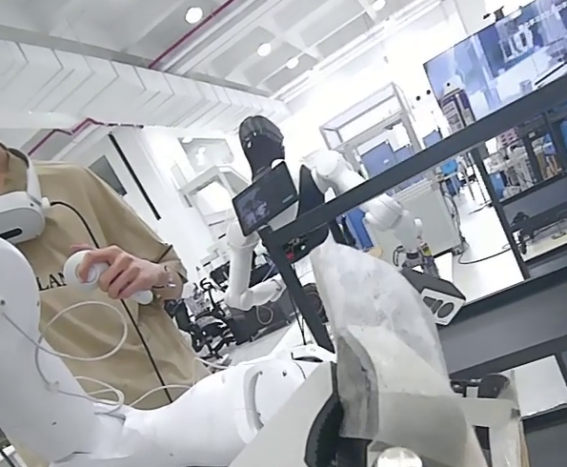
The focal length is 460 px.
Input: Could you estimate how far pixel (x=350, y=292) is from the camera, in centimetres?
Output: 12.3 centimetres
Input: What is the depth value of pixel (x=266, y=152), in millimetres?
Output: 1727 millimetres
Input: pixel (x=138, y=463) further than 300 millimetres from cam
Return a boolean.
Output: true
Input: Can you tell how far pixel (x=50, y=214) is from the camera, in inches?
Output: 35.2 inches
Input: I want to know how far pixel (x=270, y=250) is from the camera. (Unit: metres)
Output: 0.752 metres
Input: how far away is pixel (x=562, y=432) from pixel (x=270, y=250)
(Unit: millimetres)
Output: 727 millimetres
